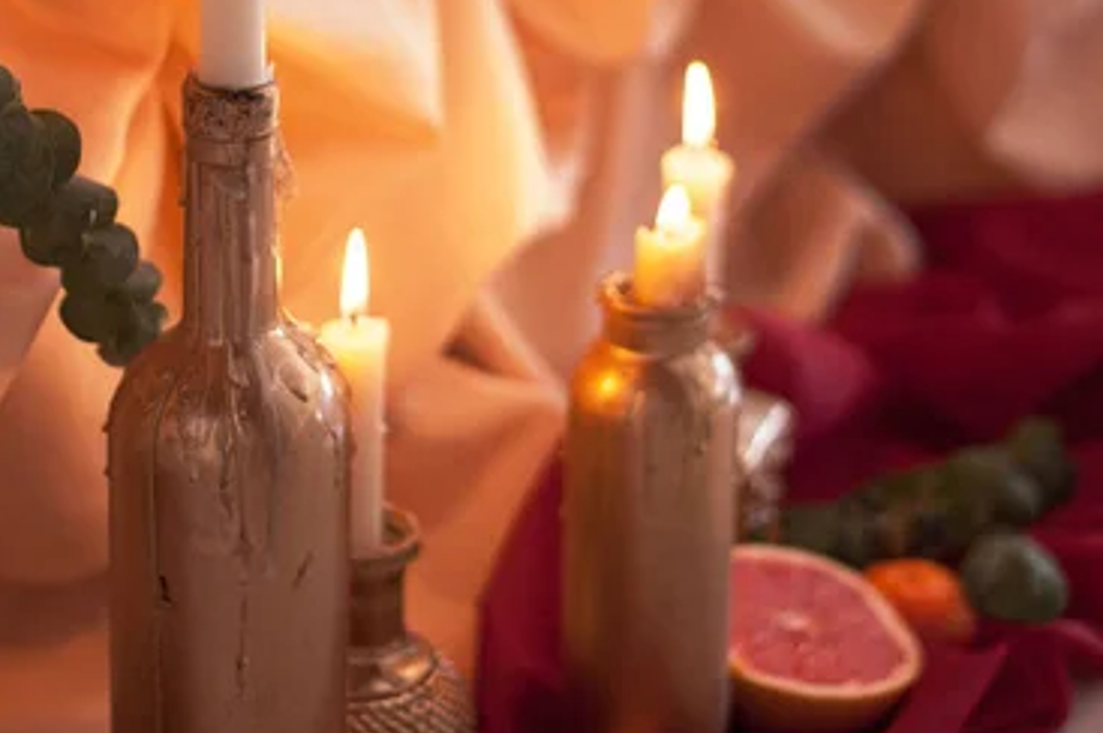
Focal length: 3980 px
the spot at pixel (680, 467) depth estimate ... 146 centimetres
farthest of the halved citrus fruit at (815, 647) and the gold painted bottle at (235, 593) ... the halved citrus fruit
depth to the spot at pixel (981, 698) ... 156 centimetres
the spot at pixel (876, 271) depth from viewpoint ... 197 centimetres
